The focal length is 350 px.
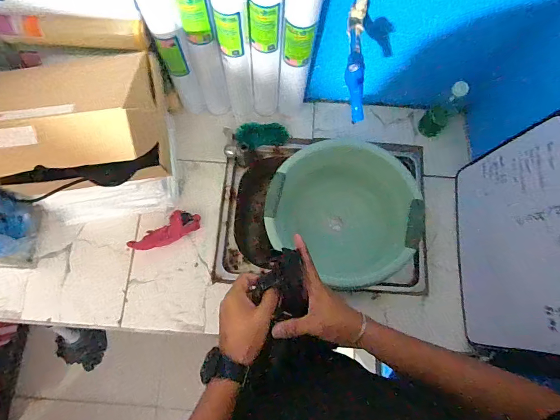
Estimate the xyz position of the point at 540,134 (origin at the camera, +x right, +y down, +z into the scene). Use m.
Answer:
(0.464, -0.135, 0.635)

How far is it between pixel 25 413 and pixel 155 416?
1.649 feet

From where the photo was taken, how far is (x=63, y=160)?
483 mm

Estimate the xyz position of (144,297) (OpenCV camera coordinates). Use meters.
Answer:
(-0.300, 0.193, 0.774)

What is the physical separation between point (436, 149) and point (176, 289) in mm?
715

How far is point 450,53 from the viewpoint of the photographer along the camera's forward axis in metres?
0.791

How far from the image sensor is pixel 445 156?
2.936 ft

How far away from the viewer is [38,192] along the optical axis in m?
0.597

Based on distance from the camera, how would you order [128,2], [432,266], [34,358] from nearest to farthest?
[128,2] → [432,266] → [34,358]

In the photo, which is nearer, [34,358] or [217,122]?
[217,122]

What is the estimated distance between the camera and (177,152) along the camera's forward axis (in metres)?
0.863

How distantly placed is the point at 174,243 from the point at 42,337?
1049mm

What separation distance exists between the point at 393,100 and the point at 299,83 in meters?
0.269

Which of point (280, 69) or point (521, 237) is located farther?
point (280, 69)

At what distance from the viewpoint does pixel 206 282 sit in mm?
781

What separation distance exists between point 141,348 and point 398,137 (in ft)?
4.351

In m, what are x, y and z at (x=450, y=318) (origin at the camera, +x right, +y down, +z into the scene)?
(0.364, 0.232, 0.759)

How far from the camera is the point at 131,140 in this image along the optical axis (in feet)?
1.578

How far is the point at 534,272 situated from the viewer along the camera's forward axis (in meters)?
0.592

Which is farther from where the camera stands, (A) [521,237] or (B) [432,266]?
(B) [432,266]

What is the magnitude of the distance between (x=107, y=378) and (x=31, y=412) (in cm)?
29.5

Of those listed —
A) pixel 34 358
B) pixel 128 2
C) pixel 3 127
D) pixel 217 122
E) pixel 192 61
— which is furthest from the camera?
pixel 34 358

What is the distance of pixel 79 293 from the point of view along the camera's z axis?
30.23 inches
